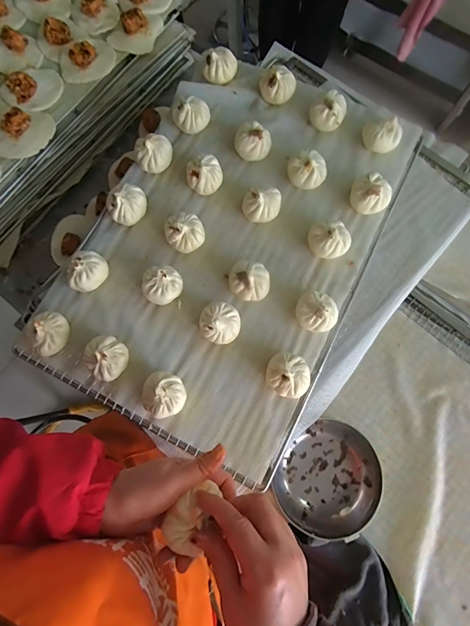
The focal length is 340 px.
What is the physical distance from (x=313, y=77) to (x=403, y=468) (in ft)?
2.136

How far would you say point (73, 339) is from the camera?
0.485 m

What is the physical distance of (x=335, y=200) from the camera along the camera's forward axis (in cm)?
52.0

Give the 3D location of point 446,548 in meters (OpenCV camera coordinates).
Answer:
(0.300, 0.335, 0.483)

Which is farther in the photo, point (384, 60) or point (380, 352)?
point (384, 60)

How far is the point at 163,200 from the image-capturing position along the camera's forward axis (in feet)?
1.714

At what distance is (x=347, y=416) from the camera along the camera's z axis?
525 mm

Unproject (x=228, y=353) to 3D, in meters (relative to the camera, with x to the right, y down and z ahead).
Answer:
(-0.009, 0.057, 0.472)

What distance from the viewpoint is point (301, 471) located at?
48.6cm

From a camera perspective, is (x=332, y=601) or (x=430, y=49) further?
(x=430, y=49)

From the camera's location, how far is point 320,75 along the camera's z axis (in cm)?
58.5

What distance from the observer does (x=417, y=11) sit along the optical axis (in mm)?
1166

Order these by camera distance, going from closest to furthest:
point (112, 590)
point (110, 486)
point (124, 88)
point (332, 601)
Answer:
point (112, 590), point (110, 486), point (332, 601), point (124, 88)

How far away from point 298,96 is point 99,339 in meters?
0.495

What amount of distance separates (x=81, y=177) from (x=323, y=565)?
30.54 inches

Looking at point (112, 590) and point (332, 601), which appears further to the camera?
point (332, 601)

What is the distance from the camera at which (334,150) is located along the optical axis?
1.753 ft

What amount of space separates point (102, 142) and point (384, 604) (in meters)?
0.888

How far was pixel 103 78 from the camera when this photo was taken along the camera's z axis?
62.7 cm

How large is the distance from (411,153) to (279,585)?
0.590 m

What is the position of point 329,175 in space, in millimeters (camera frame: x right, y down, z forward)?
(146, -213, 525)

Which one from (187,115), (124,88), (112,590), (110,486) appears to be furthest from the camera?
(124,88)

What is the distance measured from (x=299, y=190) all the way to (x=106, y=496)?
0.466 metres
